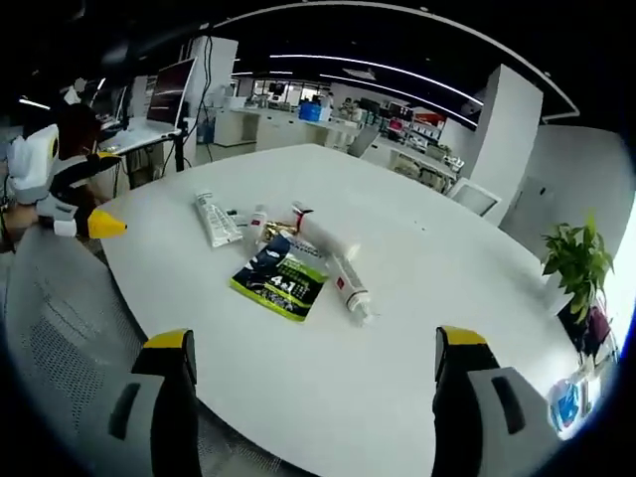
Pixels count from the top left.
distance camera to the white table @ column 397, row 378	8 in
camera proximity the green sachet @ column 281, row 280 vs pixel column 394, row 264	The green sachet @ column 281, row 280
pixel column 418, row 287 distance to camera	13 in
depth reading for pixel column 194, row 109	117 in
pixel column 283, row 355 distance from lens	8 in
